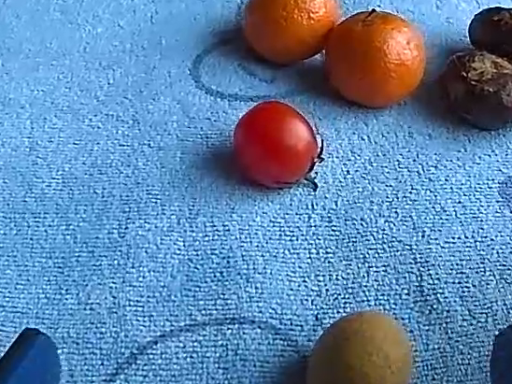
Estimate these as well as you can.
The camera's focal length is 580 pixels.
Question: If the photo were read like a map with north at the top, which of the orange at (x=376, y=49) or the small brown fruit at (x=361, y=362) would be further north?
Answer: The orange

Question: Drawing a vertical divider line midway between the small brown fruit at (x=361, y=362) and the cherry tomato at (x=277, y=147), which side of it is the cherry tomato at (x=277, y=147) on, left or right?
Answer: Left

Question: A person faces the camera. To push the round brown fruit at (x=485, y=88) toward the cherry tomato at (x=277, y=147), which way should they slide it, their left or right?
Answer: Right

